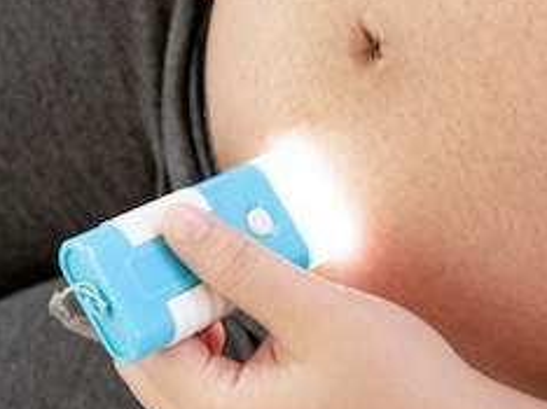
Length of the blue flashlight at (160, 279) in cm? Answer: 9.5
Not the length, the width: how wide is the blue flashlight at (160, 279) in cm? Answer: 4.8
